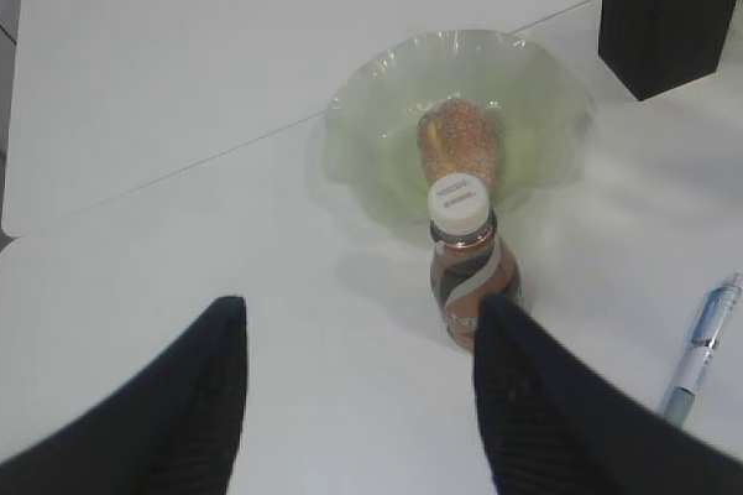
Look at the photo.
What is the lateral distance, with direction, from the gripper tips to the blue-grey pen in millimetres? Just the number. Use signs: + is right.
241
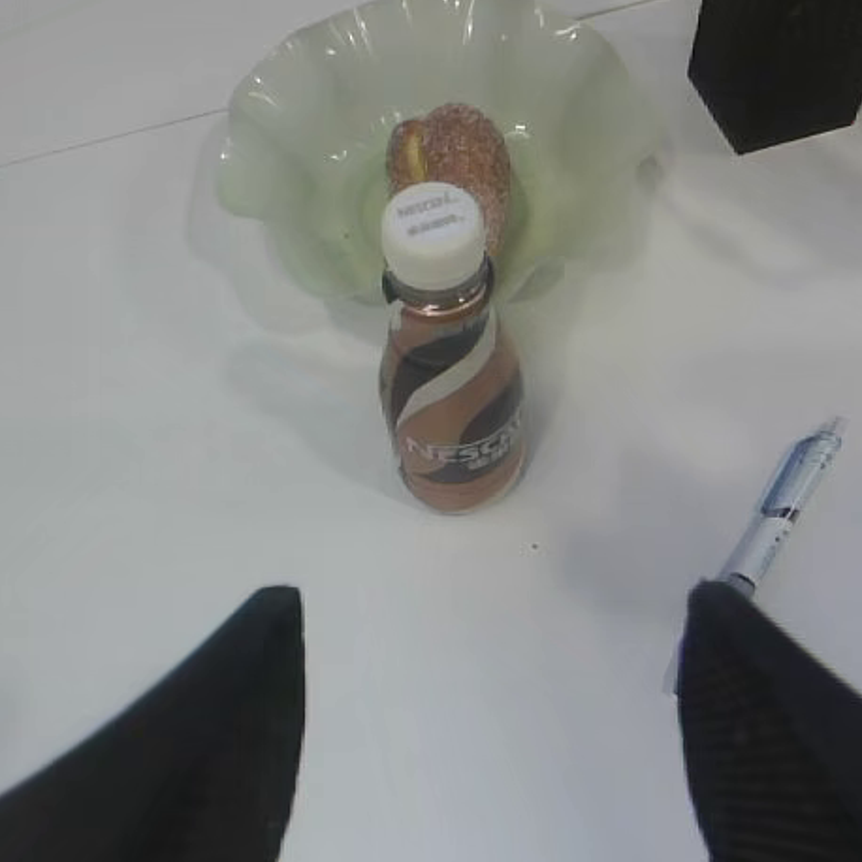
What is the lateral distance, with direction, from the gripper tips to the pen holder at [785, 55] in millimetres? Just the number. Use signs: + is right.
147
